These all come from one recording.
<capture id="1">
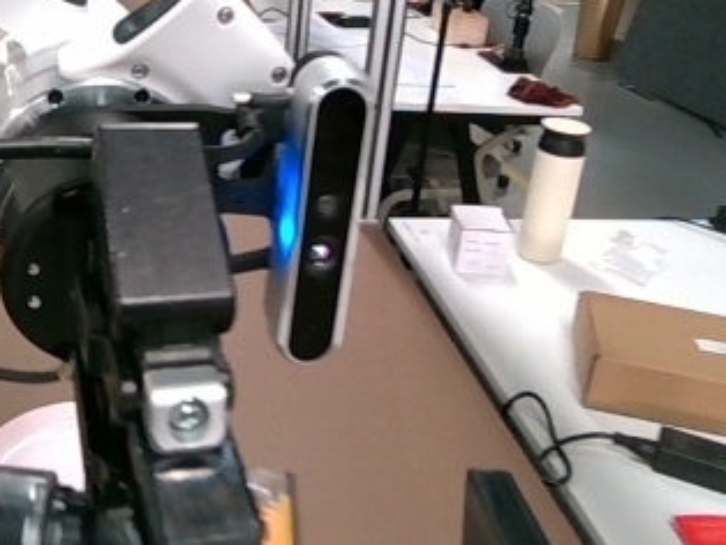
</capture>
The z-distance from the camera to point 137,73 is 0.33 metres.
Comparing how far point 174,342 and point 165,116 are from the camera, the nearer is point 174,342.
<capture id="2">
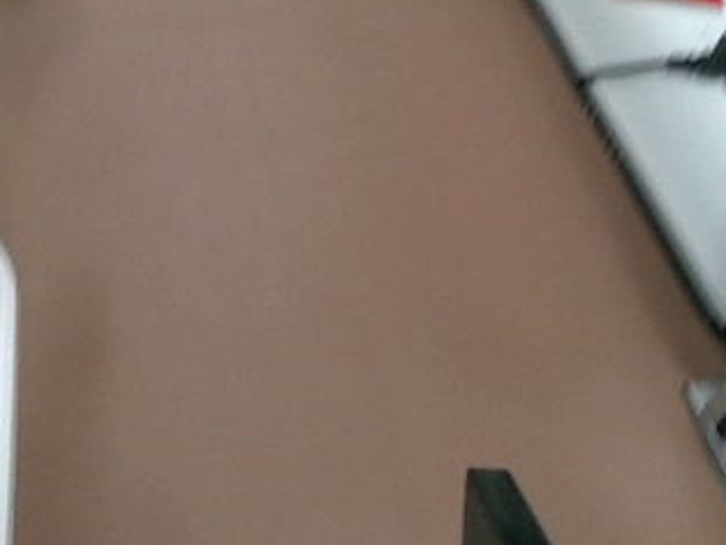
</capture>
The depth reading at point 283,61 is 0.73 metres.
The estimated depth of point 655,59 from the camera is 0.81 metres.
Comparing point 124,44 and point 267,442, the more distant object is point 124,44.
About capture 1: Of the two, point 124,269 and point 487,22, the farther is point 487,22.
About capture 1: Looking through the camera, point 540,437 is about 0.99 metres away.
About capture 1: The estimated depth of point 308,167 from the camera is 0.32 metres.
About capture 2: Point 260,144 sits 0.67 metres from the camera.
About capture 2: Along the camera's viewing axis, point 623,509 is 0.55 metres out.
